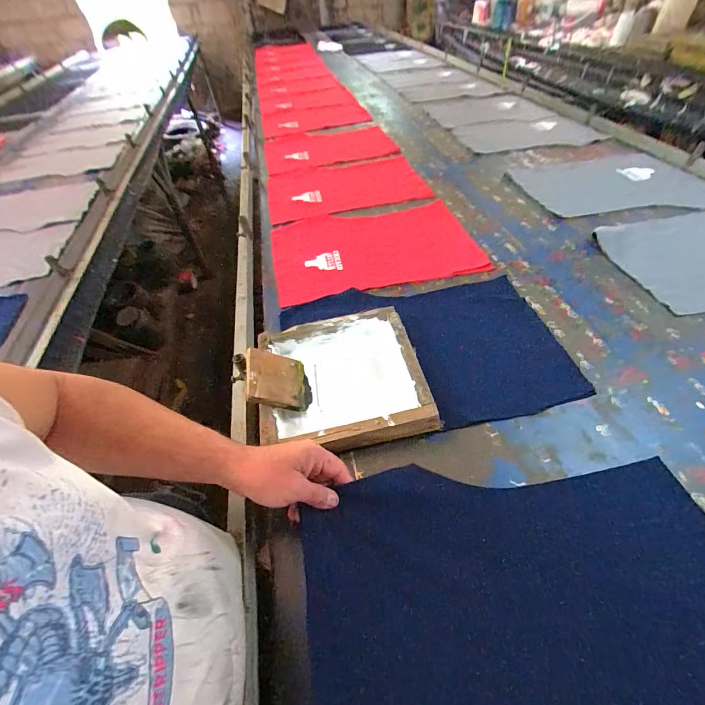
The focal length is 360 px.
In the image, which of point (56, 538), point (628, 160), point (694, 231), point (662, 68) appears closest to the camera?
point (56, 538)

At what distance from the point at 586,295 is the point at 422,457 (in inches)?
19.21

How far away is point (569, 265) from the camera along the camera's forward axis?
787 mm

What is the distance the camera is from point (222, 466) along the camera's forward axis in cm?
41.2

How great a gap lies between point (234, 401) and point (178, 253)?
7.079ft

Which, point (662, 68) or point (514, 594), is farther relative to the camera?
point (662, 68)

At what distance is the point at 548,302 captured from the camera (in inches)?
28.06

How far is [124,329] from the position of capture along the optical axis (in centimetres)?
184.0

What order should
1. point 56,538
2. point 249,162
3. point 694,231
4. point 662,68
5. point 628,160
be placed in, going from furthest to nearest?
point 662,68 > point 249,162 > point 628,160 > point 694,231 > point 56,538

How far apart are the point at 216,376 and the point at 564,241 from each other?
1775 mm

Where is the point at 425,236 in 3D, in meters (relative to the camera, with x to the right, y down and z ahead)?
(0.181, -0.289, 0.900)

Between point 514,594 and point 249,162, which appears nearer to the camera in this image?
point 514,594

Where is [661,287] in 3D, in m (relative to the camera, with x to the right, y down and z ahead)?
(0.605, -0.127, 0.707)

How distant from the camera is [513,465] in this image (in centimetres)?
49.8

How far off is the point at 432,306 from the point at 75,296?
915 millimetres

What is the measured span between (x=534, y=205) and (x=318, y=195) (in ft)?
2.000

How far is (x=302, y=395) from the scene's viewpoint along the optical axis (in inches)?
23.31

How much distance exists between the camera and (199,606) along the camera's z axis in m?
0.320

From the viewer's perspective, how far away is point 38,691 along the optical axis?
201mm

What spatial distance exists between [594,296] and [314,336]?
0.550m

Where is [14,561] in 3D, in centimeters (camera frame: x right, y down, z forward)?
(-20.0, 12.4, 21.4)

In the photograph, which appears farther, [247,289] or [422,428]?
[247,289]

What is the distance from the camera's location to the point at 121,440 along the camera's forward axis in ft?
1.328
